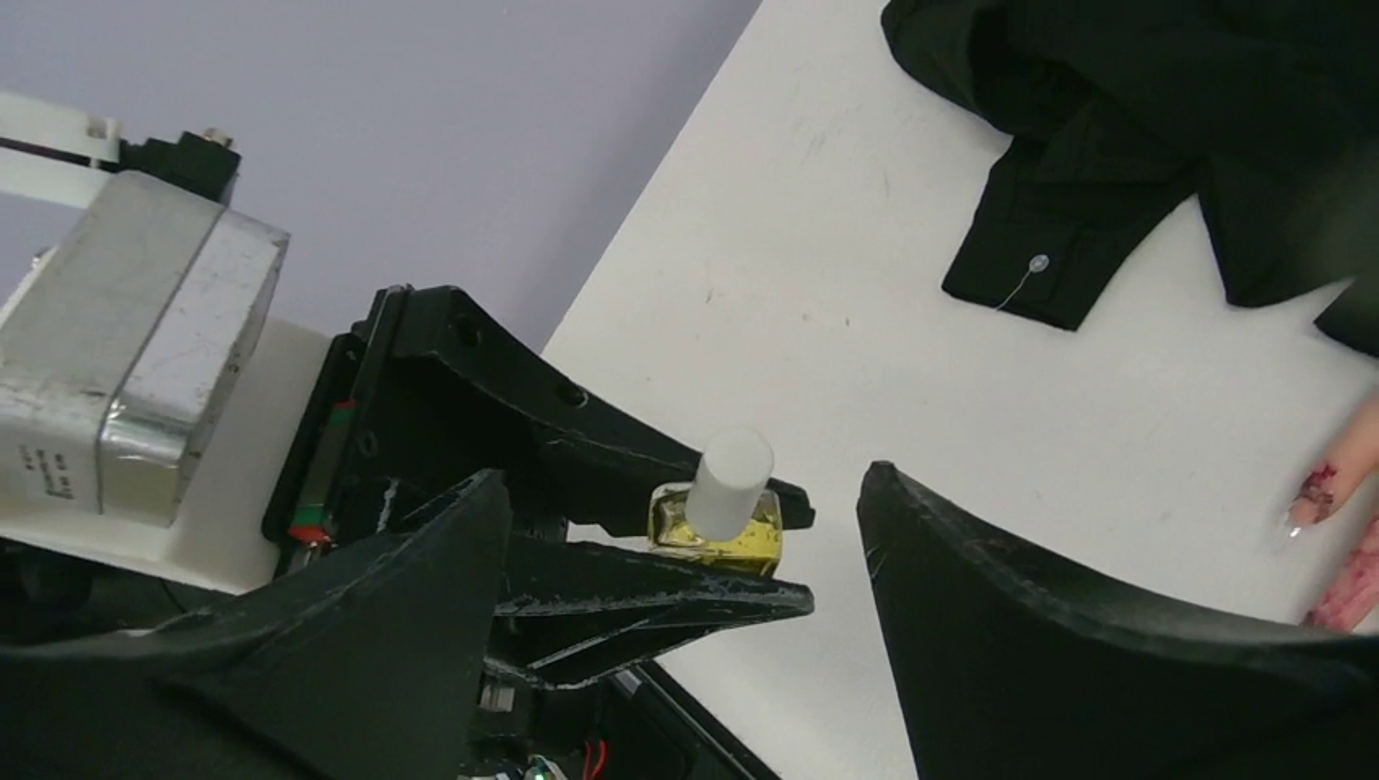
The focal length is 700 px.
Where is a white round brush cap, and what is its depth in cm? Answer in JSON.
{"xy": [734, 463], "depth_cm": 15.0}
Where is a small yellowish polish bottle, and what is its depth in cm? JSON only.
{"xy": [716, 527], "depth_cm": 16.8}
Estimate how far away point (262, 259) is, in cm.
10.2
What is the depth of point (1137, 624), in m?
0.07
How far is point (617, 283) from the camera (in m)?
0.67
